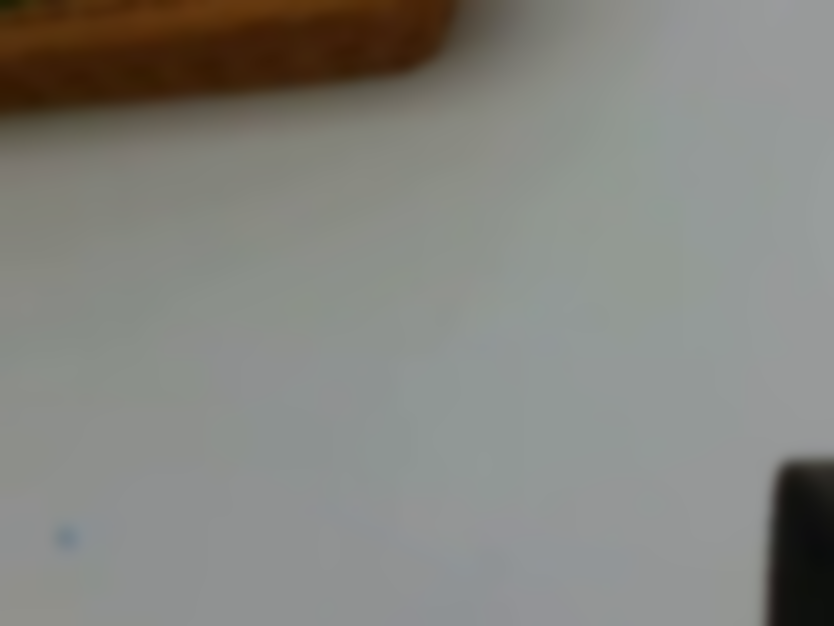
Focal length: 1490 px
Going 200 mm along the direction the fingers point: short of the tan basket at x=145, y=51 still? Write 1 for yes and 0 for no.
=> 1
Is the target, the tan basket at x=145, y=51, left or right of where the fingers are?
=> Left.
